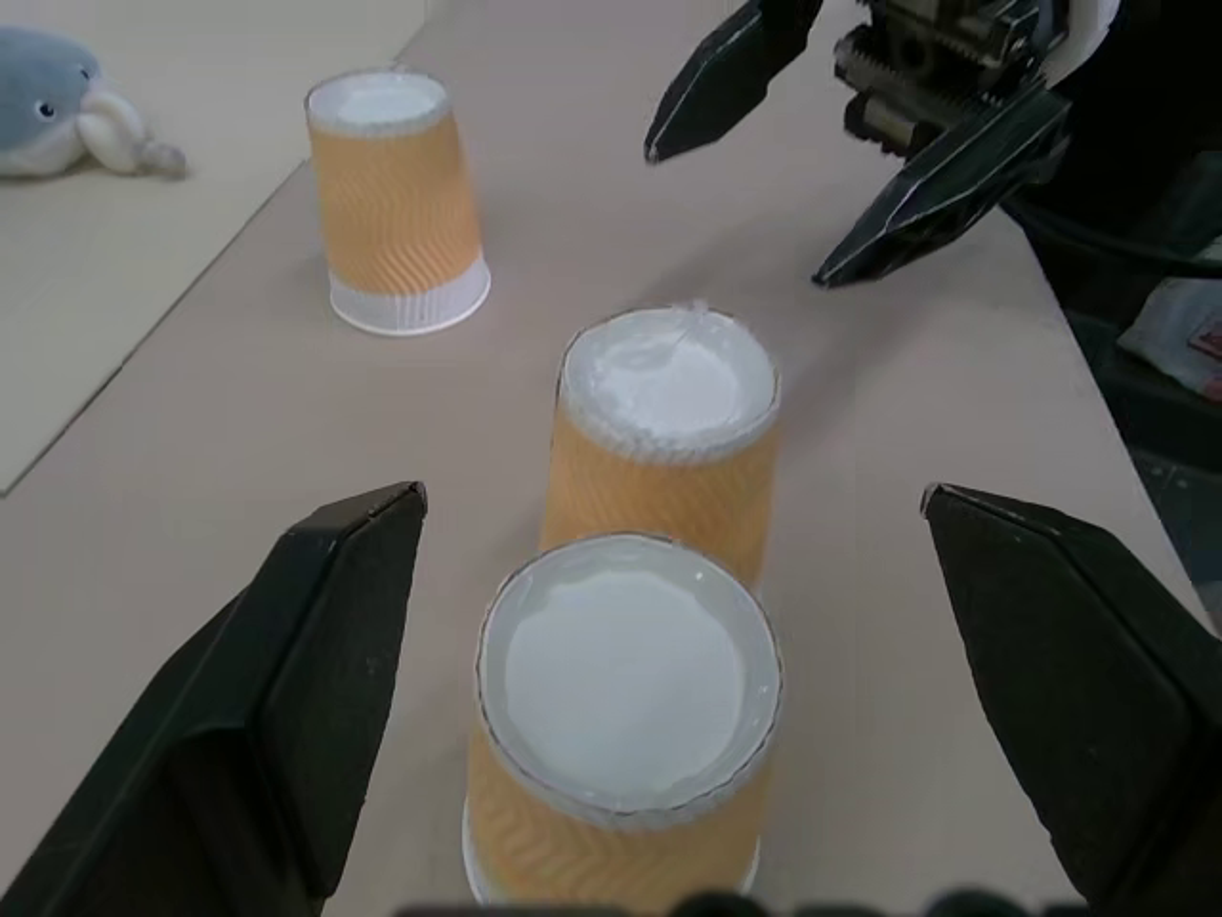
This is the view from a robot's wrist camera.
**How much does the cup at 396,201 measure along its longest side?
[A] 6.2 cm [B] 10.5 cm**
[B]

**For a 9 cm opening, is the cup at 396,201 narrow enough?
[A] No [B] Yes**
[B]

